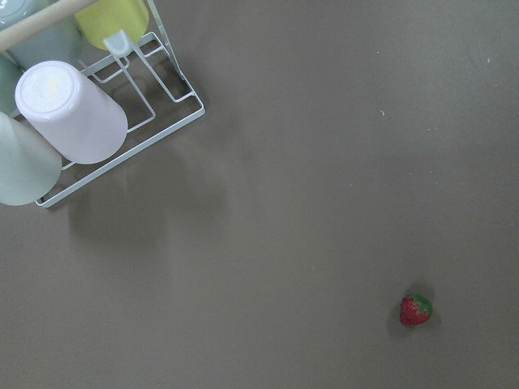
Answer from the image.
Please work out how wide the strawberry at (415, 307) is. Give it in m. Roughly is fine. 0.03 meters
